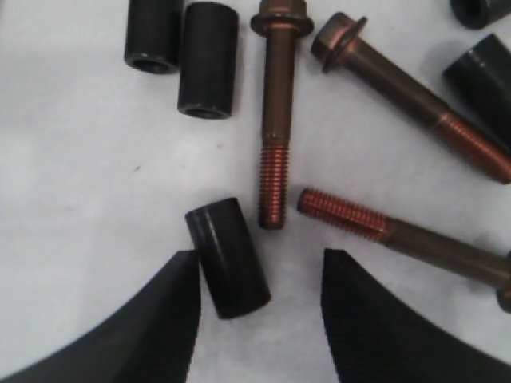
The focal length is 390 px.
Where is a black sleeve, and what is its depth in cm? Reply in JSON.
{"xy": [227, 258], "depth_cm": 12.0}
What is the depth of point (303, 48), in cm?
14.1
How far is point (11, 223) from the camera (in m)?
0.144
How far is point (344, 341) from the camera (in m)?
0.095
